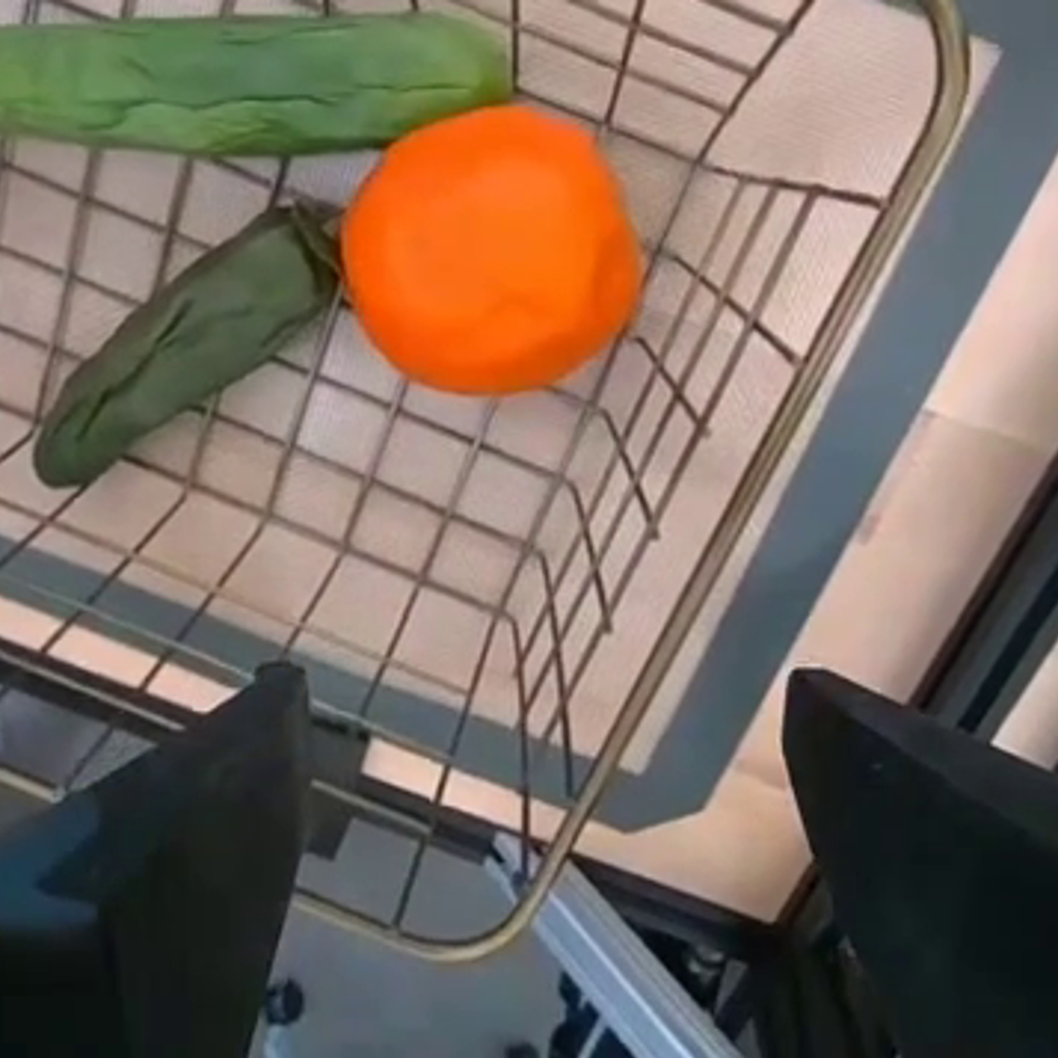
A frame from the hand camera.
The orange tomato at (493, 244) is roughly 0.072 m across.
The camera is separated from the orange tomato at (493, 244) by 0.222 m.
